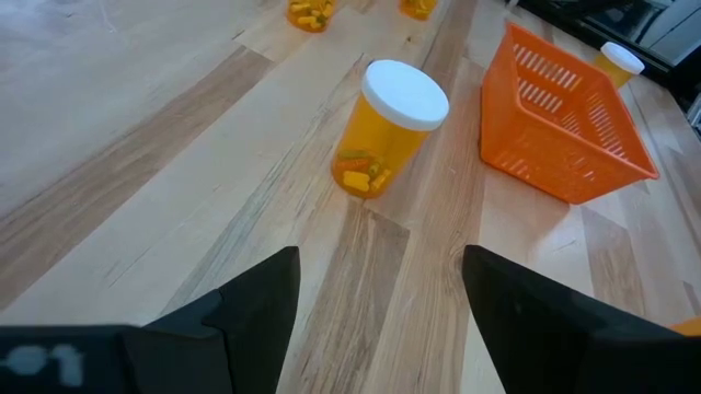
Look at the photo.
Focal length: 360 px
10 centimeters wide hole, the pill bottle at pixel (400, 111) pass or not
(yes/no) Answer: yes
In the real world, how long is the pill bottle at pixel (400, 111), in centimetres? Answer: about 7.6 centimeters
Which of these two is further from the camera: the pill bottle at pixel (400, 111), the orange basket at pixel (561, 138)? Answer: the orange basket
